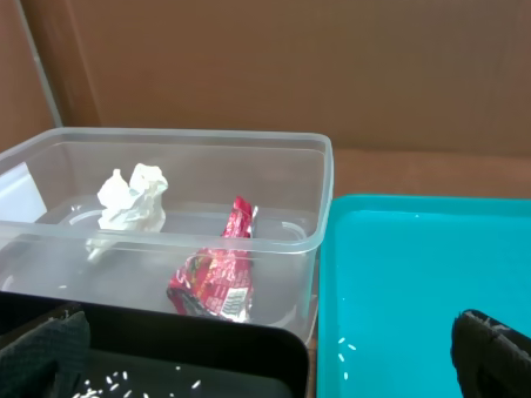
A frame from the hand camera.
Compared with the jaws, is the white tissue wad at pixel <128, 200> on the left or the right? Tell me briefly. Left, I think.
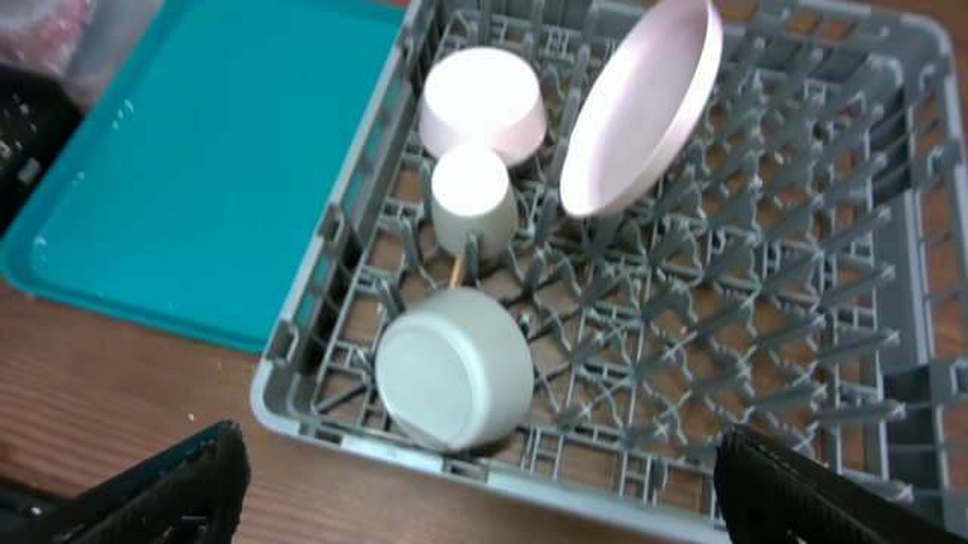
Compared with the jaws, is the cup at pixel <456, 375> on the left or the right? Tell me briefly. Left, I think.
